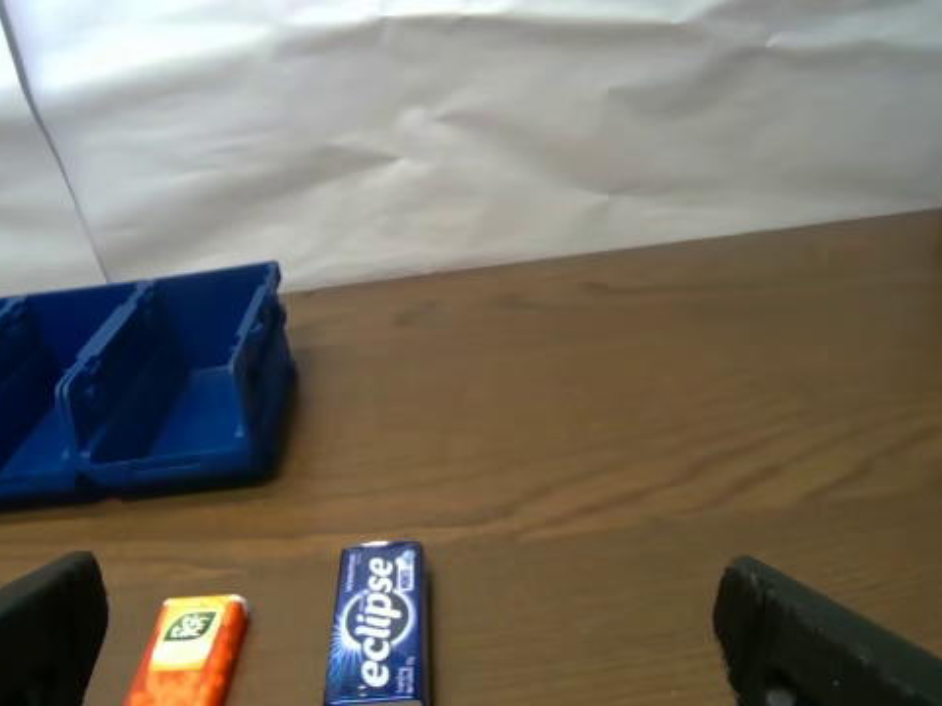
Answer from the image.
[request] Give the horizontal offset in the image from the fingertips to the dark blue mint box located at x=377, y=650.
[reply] 1.7 centimeters left
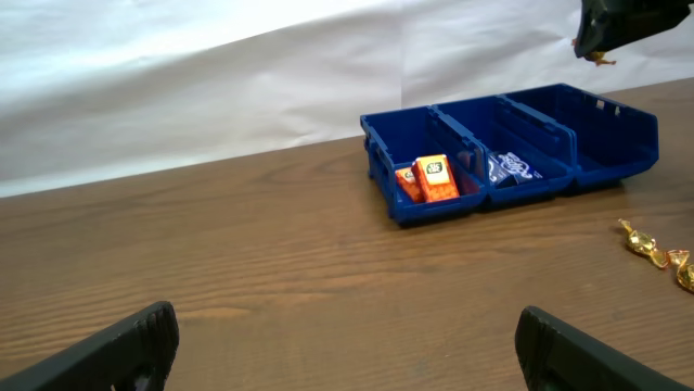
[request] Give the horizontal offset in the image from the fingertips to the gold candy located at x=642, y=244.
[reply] 26.3 centimeters right
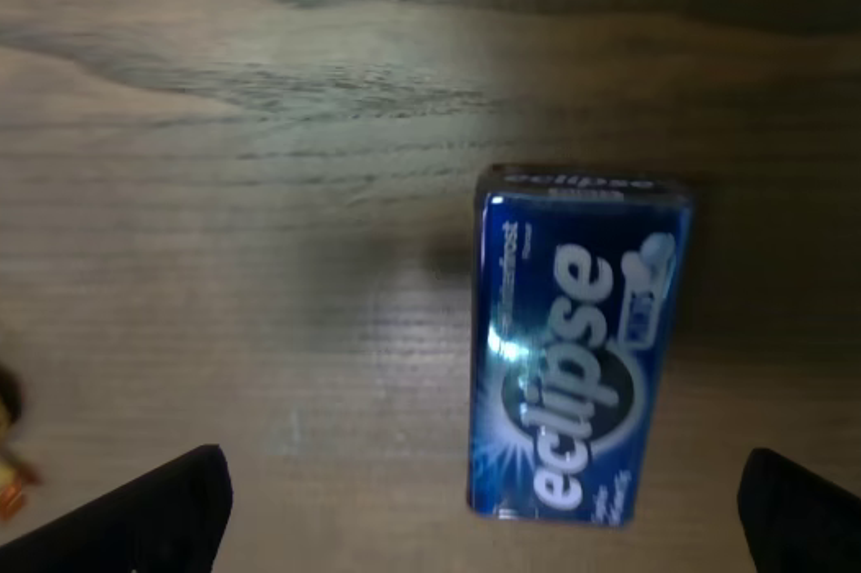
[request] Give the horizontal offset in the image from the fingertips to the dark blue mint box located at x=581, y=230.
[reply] 1.5 centimeters right
